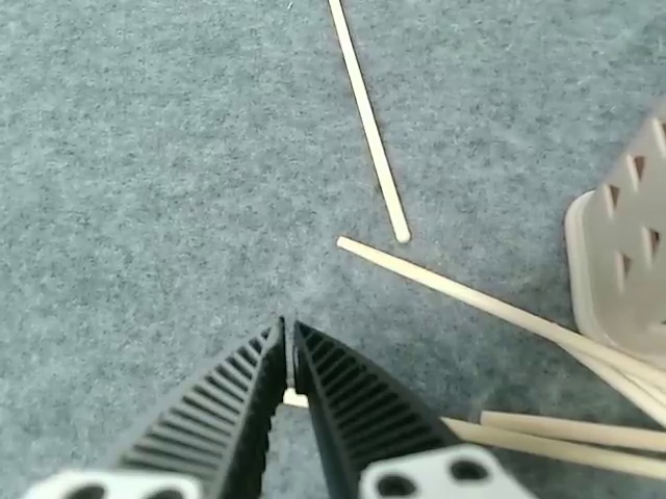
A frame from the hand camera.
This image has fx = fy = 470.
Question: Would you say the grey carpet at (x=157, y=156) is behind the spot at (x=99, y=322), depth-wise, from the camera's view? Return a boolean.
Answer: True

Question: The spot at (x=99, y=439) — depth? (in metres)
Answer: The spot at (x=99, y=439) sits about 0.169 metres away.

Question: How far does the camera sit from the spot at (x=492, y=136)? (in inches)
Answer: 8.1 inches.

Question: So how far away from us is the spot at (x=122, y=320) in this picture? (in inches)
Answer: Roughly 7.4 inches.

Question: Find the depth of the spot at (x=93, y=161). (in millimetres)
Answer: Maybe 223 millimetres.

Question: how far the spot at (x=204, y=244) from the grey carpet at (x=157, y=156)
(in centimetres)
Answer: roughly 5.5 centimetres

